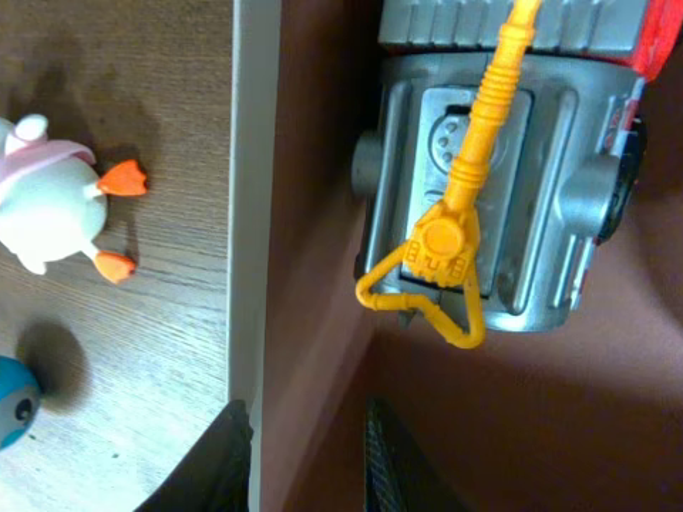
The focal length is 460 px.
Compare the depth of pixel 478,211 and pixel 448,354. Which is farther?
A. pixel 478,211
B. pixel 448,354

B.

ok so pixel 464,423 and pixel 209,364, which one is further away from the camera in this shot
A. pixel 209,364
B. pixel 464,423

A.

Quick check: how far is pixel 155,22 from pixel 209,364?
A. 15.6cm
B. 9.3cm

A.

